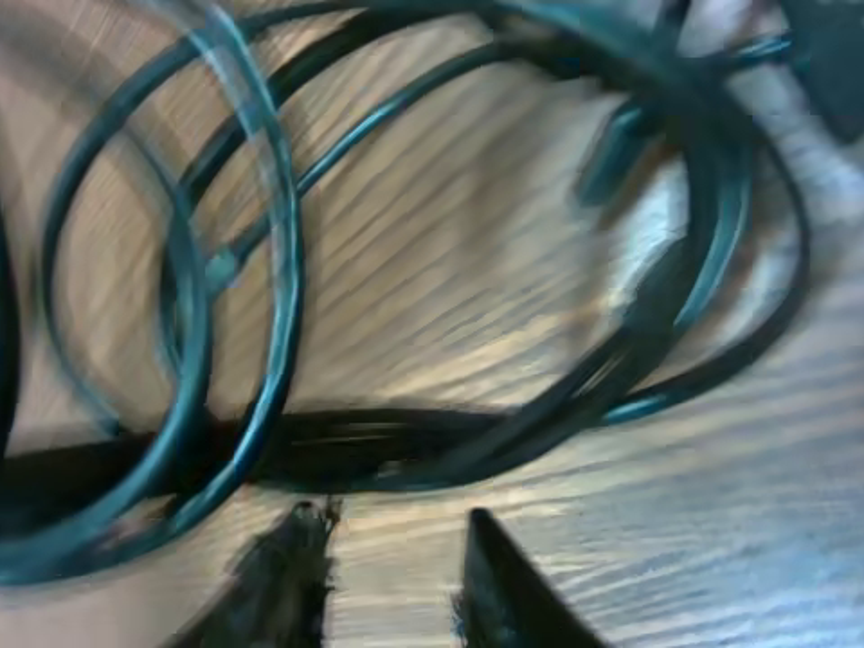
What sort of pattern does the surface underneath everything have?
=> It has a streaky wood-grain pattern of light and dark lines.
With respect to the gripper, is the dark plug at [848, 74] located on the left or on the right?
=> right
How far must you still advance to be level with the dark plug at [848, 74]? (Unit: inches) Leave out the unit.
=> 2.5
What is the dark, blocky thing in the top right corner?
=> It is a dark, blurry block that could be a plug or adapter, partly cut off by the picture's edge.
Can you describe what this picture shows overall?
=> A loosely coiled bundle of dark cables lies on a wooden-looking surface, with some loops standing out on the left. Two dark, blurry gripper tips reach in from the bottom edge. The image is soft and a bluish sheen falls on parts of the scene.
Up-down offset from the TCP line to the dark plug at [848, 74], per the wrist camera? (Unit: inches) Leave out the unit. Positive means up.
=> +2.7
